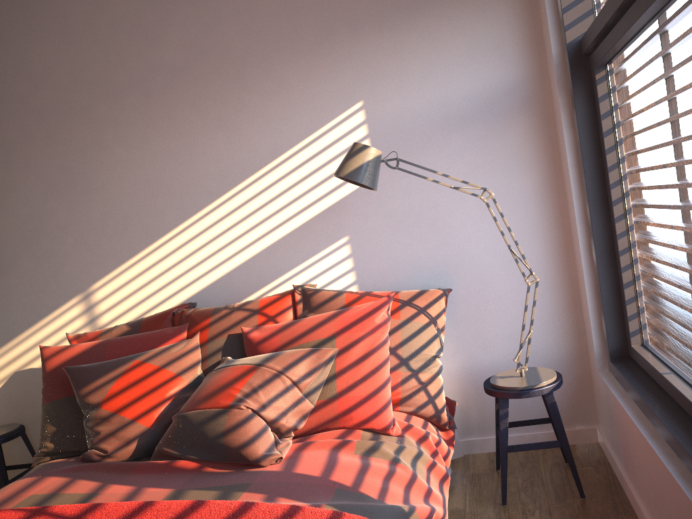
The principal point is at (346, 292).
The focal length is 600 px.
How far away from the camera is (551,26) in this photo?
8.42 ft

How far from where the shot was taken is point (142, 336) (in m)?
2.92

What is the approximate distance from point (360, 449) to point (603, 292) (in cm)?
130

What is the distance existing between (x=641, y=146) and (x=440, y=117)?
1031 mm

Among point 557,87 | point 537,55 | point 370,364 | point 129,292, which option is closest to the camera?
point 370,364

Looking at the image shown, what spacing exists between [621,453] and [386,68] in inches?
80.2

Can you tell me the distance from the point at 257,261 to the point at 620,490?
202 centimetres

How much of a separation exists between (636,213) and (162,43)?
2446 millimetres

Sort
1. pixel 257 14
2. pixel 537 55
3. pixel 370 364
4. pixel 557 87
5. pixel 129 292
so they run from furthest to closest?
pixel 129 292, pixel 257 14, pixel 537 55, pixel 557 87, pixel 370 364

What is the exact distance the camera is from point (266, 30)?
300 cm

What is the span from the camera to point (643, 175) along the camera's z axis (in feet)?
7.04

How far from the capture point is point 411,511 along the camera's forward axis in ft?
6.01

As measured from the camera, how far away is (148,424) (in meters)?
2.48

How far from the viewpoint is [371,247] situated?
306 centimetres

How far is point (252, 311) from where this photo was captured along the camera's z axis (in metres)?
2.93

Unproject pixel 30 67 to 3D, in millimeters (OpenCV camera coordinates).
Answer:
(-1743, -1242, 3301)

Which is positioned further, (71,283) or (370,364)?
(71,283)

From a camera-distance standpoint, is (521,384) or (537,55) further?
(537,55)

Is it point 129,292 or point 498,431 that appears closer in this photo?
point 498,431

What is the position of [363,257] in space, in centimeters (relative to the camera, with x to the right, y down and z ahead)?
(9, -18, 308)

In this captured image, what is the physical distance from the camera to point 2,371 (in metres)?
3.64

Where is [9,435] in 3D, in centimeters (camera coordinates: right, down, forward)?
(-186, 79, 331)

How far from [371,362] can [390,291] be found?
0.57 metres
